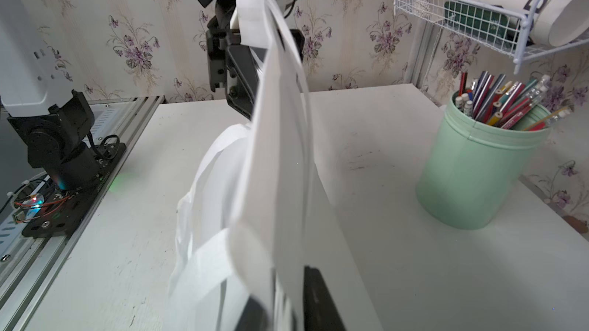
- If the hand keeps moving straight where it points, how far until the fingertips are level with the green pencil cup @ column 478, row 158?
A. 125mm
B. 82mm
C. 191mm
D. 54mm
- C.
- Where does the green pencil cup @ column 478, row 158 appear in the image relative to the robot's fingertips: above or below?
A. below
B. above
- B.
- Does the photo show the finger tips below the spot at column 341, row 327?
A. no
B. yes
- A.
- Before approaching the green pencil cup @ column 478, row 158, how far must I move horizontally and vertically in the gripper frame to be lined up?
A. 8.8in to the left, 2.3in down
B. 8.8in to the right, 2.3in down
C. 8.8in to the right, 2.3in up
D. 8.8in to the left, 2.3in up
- B.
